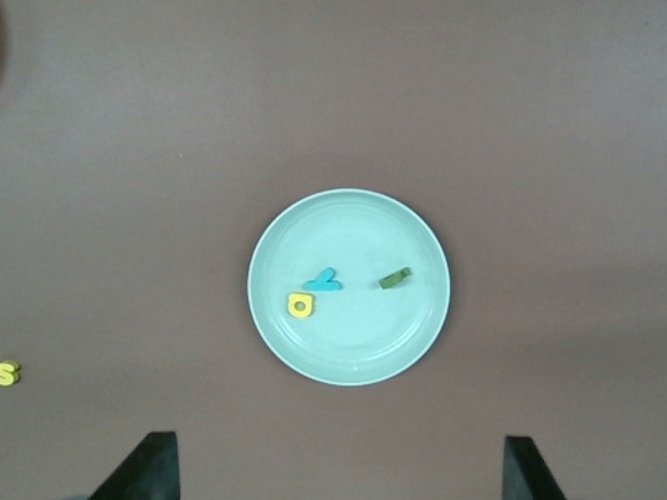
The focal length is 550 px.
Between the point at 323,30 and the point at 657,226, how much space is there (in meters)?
0.386

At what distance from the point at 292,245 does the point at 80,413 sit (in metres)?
0.299

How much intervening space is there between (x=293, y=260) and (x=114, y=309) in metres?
0.196

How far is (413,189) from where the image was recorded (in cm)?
54.8

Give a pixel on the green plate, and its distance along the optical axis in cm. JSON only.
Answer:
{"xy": [349, 346], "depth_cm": 57.5}

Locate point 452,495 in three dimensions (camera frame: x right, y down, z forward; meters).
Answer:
(0.130, 0.269, 0.597)

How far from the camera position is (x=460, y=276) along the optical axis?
557 millimetres

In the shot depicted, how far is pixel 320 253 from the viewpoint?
561 mm

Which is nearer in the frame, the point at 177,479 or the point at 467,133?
the point at 177,479

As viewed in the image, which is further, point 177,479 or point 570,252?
point 570,252

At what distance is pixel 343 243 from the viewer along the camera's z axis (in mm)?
557

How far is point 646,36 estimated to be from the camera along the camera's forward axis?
50.4 cm

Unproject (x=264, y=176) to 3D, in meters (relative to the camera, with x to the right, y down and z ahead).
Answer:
(-0.067, -0.073, 0.559)

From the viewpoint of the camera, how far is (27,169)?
0.579m

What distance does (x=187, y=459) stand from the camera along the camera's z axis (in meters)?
0.617

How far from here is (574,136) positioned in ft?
1.724

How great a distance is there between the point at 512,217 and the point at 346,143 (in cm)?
18.2

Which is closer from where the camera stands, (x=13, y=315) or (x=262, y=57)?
(x=262, y=57)
